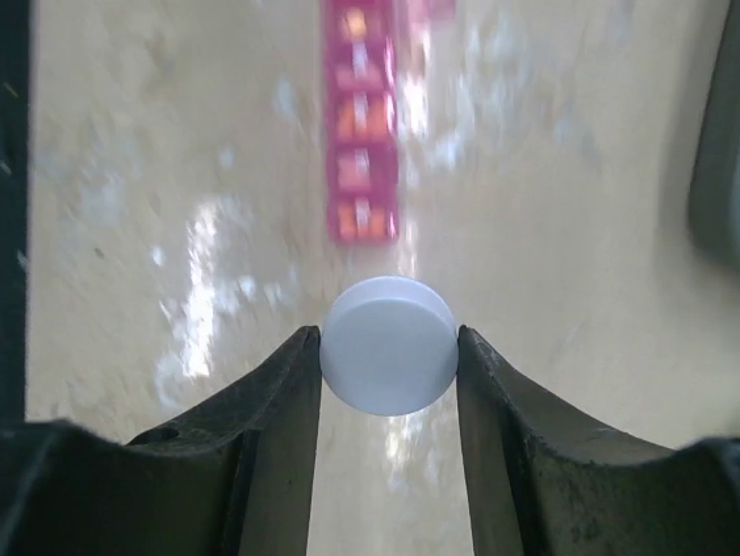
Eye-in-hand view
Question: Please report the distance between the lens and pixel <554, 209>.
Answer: Depth: 31.6 cm.

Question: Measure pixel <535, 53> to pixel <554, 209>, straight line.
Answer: That's roughly 9.7 cm.

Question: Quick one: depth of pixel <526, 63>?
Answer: That's 31.2 cm.

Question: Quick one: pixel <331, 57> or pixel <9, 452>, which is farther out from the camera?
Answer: My answer is pixel <331, 57>.

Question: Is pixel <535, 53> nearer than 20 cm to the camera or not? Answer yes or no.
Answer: No.

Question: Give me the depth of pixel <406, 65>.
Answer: 30.8 cm or so.

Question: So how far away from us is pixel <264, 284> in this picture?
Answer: The depth is 30.8 cm.

